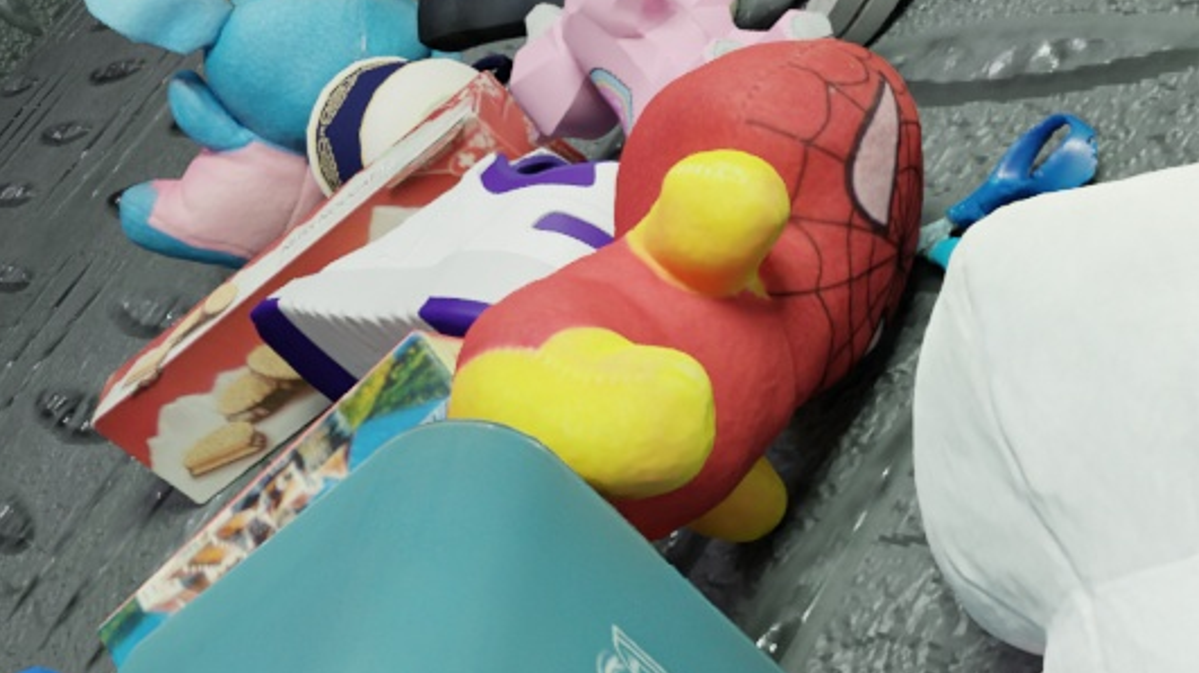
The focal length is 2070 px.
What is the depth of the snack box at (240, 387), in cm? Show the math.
Endpoints: (133, 460), (530, 125)
Real size ≈ 24.4 cm
Size in pixels = √((530 - 133)² + (460 - 125)²) = 519 px
Distance = focal length × real size / size in pixels = 2070 × 24.4 / 519 = 97.3 cm
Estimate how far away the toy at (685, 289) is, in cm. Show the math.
Endpoints: (863, 48), (590, 487)
Real size ≈ 15.4 cm
Size in pixels = √((863 - 590)² + (487 - 48)²) = 517 px
Distance = focal length × real size / size in pixels = 2070 × 15.4 / 517 = 61.7 cm
